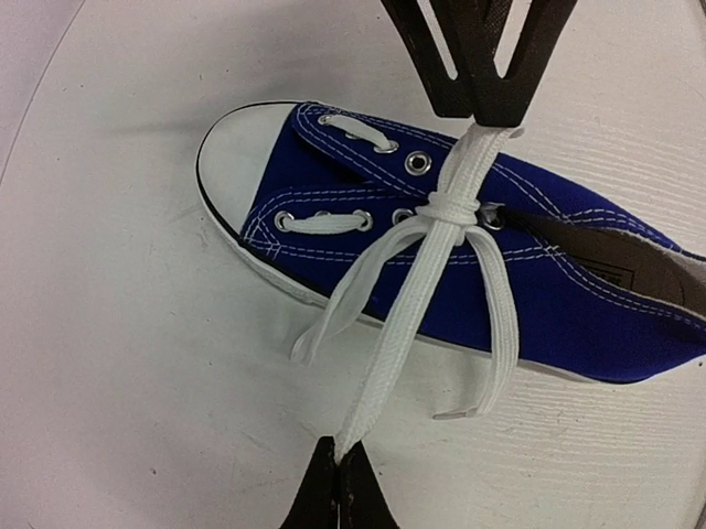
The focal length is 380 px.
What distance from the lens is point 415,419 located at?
165mm

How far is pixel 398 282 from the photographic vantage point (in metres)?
0.148

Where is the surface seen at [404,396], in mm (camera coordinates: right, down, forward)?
(29, 66, 169)

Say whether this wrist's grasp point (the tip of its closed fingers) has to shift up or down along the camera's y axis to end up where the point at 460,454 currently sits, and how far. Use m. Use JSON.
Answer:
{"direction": "down", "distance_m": 0.042}

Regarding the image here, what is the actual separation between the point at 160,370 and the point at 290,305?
100 millimetres

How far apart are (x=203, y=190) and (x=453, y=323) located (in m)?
0.133

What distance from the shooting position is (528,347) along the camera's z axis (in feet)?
0.418

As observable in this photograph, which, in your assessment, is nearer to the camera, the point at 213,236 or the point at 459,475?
the point at 459,475

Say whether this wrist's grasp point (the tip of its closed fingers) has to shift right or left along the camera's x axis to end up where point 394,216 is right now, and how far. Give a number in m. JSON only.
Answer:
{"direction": "right", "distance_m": 0.019}

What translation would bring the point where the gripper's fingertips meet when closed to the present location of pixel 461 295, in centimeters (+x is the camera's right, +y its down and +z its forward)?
(4.4, -3.7, 4.4)

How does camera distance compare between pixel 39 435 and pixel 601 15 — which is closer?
pixel 601 15

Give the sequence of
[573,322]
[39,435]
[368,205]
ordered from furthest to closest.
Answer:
[39,435]
[368,205]
[573,322]

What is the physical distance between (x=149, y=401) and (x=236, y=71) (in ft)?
0.761

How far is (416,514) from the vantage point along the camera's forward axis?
155 mm

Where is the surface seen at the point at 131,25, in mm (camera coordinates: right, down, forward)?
(-221, -243, 298)

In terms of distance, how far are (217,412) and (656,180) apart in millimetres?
275

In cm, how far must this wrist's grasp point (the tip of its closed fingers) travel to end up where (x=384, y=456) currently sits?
8.7

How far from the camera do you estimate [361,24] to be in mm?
214

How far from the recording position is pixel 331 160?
0.500ft

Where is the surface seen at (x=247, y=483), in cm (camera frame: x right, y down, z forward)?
(-5.4, 12.8, 18.2)

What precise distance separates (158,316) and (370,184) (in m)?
0.161

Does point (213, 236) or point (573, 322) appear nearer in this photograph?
point (573, 322)

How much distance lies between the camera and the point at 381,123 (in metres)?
0.150

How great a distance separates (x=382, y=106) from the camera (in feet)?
0.652

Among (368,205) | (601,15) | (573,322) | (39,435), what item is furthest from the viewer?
(39,435)

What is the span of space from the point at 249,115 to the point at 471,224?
0.392ft

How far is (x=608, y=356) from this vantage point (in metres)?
0.112
